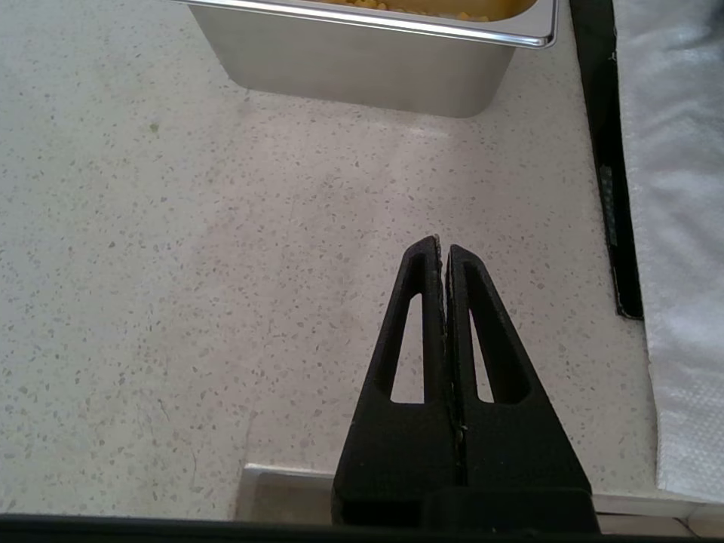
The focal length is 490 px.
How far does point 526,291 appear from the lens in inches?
12.25

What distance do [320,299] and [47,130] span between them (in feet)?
0.890

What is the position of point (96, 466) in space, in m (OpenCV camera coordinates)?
(-0.149, 0.110, 0.281)

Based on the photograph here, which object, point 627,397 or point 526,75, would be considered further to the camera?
point 526,75

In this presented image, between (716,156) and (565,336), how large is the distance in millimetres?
185

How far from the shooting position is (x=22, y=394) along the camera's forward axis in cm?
30.3

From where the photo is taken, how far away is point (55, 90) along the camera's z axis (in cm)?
42.2

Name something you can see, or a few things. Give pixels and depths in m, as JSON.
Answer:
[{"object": "white towel", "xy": [705, 241], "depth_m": 0.309}]

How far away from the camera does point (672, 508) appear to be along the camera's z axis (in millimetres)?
258

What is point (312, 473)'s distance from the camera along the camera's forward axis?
0.885ft

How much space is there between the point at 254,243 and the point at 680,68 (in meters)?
0.362

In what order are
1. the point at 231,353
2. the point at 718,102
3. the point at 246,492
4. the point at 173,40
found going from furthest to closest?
the point at 173,40
the point at 718,102
the point at 231,353
the point at 246,492

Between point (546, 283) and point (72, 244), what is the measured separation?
12.78 inches

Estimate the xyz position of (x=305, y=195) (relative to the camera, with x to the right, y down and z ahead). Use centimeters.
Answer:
(-4.0, -5.4, 35.7)

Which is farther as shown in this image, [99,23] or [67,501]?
[99,23]

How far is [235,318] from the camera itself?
31.7 cm

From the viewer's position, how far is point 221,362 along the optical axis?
304mm

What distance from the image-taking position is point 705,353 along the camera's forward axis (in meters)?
0.279
